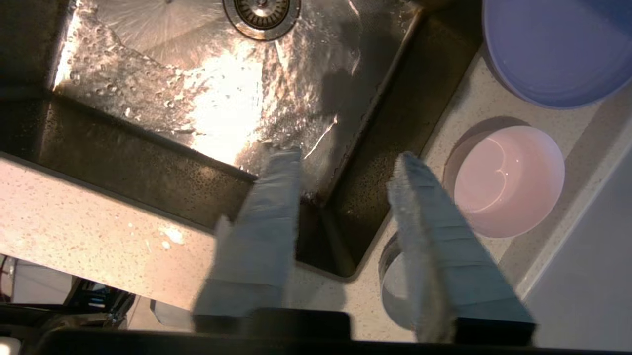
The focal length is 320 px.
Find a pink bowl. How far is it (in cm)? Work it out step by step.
Position in the image: (508, 180)
Edge pixels: (482, 138), (539, 223)
Apparent size = √((539 − 482)² + (223 − 138)²) = 102 px
Real size ≈ 11.1 cm
Depth = focal length × real size / apparent size = 320 × 11.1 / 102 = 34.8 cm
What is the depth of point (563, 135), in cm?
36.0
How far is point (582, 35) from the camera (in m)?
0.322
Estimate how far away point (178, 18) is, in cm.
48.3
